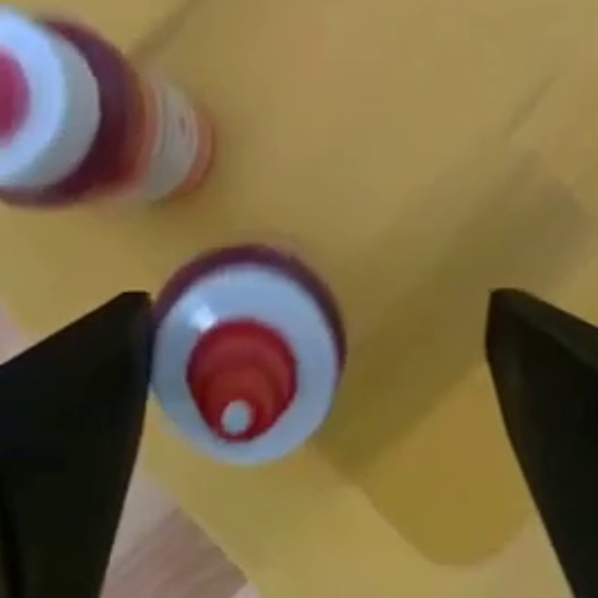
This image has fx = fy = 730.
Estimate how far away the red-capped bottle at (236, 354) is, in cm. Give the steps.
Real span ≈ 2.7 cm
Opposite edges: (154, 351), (343, 358)
Span in pixels = √((343 - 154)² + (358 - 351)²) = 189 px
Distance = focal length × real span / span in pixels = 730 × 2.7 / 189 = 10.4 cm
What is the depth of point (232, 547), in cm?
20.4
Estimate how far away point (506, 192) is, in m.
0.19
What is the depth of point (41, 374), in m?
0.08
